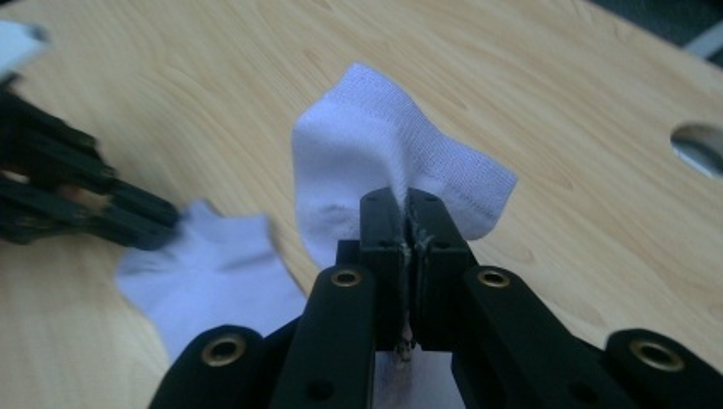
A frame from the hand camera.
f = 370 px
Between the surface at (444, 67) and the flat sock seen at (212, 263), the one lying at greater depth is the surface at (444, 67).
Of the two, the surface at (529, 230) and the surface at (154, 29), the farther is the surface at (154, 29).
The picture puts the surface at (428, 246) at a depth of 0.077 meters.
The distance from the camera to the surface at (53, 33) comes out to 0.363 meters.
